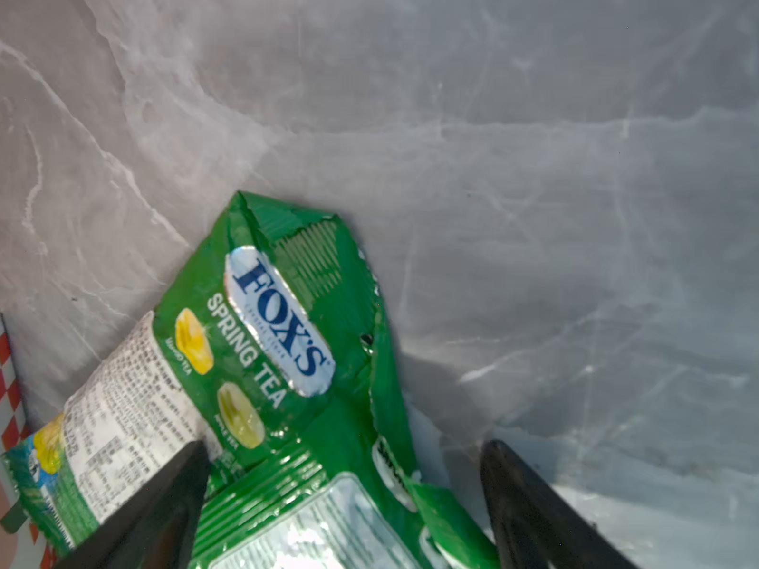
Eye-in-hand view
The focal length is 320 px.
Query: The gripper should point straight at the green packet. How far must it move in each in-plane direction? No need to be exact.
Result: 2 cm left, 3 cm up
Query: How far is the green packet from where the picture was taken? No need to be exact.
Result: 9 cm
